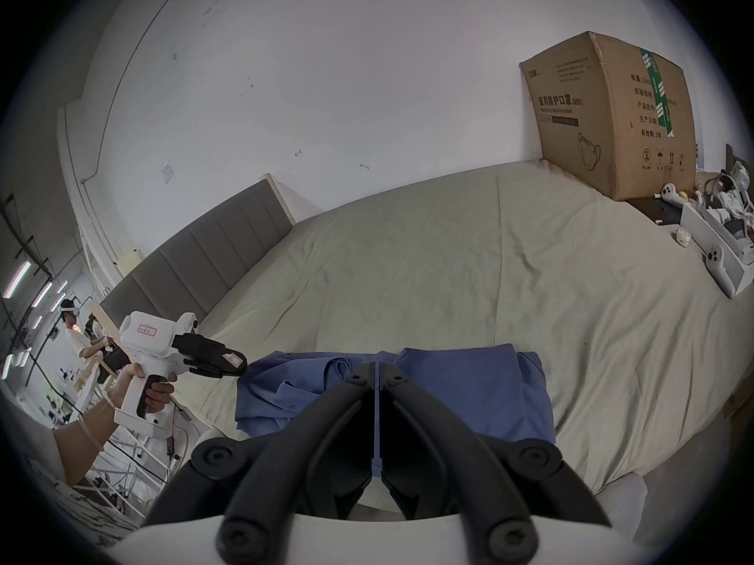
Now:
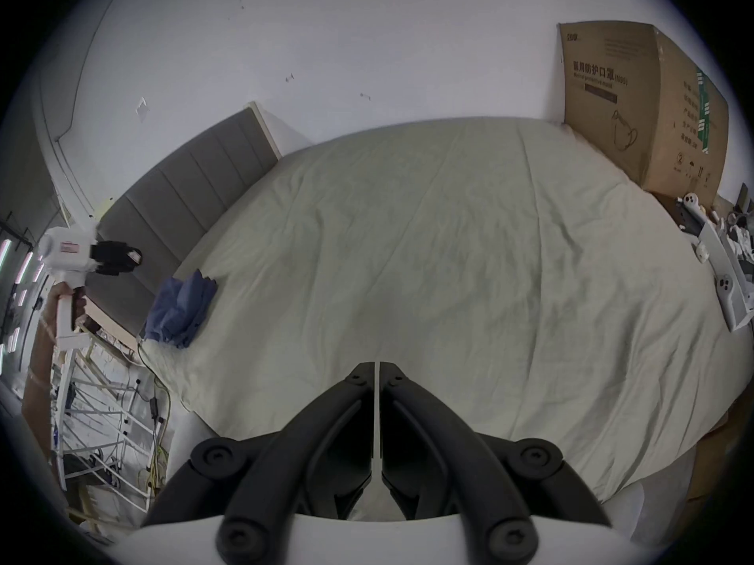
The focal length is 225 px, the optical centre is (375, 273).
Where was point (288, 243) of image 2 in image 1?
[301, 298]
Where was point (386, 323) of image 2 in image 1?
[371, 350]
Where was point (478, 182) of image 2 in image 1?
[453, 233]
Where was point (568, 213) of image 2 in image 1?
[531, 244]
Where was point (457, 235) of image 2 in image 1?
[430, 279]
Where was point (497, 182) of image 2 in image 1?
[469, 230]
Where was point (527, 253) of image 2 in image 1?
[488, 285]
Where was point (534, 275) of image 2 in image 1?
[493, 302]
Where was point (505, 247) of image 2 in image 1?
[469, 283]
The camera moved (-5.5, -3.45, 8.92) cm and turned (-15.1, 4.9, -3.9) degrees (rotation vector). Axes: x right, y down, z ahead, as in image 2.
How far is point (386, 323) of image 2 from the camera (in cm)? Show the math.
In image 1: (371, 350)
Lens distortion: small
With the camera's turn undone = (371, 350) rotated by (15.1, -4.9, 3.9) degrees = (349, 287)
Disparity in x = 349 − 386 = -37 px
Pixels from centre = 349 − 375 = -26 px
Depth = (focal length × move right − pixels from centre × move ahead) / disparity = (225 × (-5.5) − (-26) × 8.92) / (-37) = (-1237.5 − (-231.92)) / (-37) = -1005.58 / (-37) = 27.2 cm
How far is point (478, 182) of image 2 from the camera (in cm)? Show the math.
In image 1: (453, 233)
Lens distortion: too large to triangulate
Depth ≈ 41.9 cm
